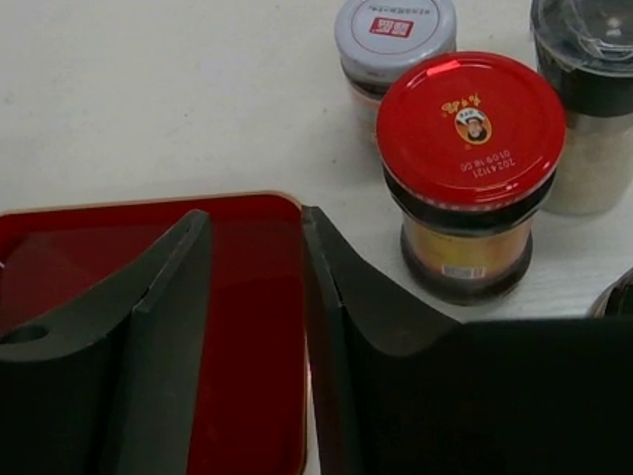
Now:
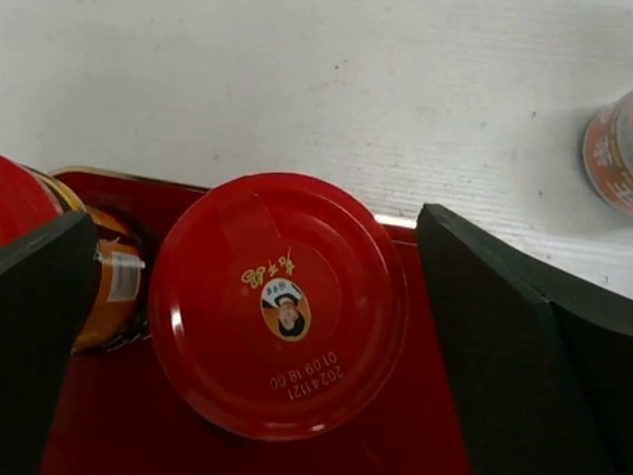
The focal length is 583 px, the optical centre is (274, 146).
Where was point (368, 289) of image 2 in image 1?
moved
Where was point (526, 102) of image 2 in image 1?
[317, 103]
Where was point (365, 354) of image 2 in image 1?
moved
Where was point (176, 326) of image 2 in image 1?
moved
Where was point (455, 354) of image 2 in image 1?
on the gripper
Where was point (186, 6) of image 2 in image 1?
[86, 103]
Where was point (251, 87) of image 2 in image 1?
[128, 142]
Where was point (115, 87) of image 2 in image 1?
[40, 163]
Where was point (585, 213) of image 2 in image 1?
[368, 166]
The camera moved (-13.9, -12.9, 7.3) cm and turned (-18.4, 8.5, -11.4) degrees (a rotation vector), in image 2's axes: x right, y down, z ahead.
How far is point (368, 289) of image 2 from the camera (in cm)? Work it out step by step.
In image 1: it moved, so can't triangulate
Depth by eye ~ 14.3 cm
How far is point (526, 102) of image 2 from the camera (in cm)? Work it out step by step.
In image 1: (317, 103)
Lens distortion: small
Without the rotation = (317, 103) rotated by (18.4, -8.5, 11.4) degrees = (258, -94)
Disparity in x = 258 - 526 = -268 px
Pixels from centre = 258 - 274 = -16 px
Depth = (focal length * move right - pixels from centre * move ahead) / disparity = (583 * (-13.9) - (-16) * 7.3) / (-268) = (-8103.7 - (-116.8)) / (-268) = -7986.9 / (-268) = 29.8 cm
